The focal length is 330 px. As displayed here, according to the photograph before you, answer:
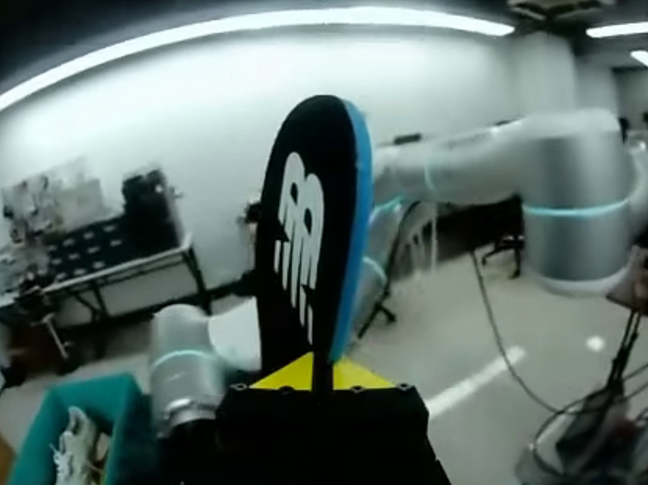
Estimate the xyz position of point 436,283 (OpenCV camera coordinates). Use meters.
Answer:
(0.931, 0.343, 2.620)

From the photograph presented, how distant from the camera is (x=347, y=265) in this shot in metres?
0.11

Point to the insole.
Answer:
[311,237]

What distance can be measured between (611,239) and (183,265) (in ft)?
10.42

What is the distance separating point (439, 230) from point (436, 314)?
172.5 centimetres

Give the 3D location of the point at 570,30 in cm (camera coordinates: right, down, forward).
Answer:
(355.9, -301.7, 298.5)

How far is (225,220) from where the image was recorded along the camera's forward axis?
2.92m

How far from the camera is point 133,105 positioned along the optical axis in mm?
2430

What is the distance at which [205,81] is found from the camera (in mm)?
2595

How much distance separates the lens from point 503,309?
2.05m

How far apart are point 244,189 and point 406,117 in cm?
186.4

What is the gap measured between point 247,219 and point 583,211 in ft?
8.56

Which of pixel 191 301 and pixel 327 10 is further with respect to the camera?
pixel 191 301

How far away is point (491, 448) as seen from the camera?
1.09 meters

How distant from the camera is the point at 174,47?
7.956ft

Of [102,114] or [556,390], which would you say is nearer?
[556,390]

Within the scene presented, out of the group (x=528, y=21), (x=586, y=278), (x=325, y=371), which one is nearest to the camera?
(x=325, y=371)

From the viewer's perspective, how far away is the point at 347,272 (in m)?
0.11
